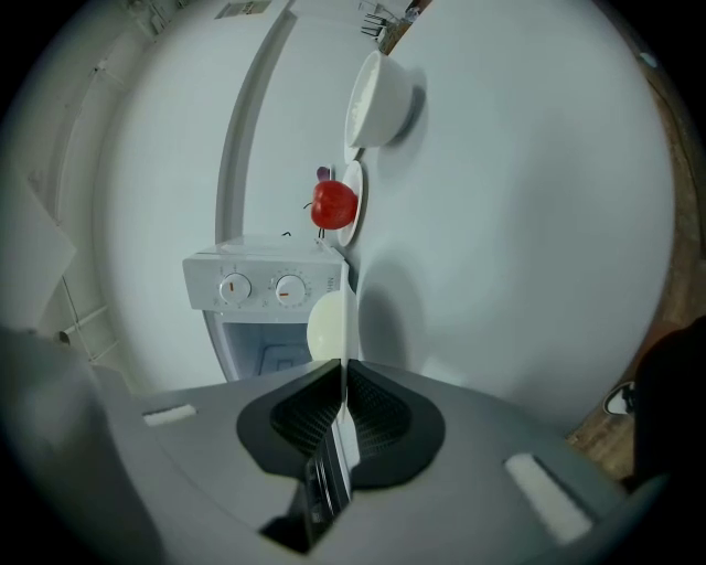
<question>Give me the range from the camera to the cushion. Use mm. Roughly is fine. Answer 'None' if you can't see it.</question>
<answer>None</answer>
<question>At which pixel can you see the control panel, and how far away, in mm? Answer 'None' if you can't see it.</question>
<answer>x=265, y=288, 215 mm</answer>
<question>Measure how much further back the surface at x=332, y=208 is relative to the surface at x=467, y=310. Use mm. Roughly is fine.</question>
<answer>158</answer>
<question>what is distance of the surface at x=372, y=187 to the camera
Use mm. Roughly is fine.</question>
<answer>207</answer>
